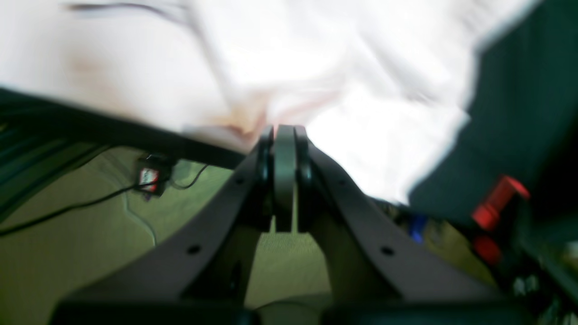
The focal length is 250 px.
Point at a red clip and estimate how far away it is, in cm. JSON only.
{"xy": [508, 188], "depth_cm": 25.6}
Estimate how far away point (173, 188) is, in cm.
99.6
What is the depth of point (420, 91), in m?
0.191
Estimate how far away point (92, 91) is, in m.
0.160
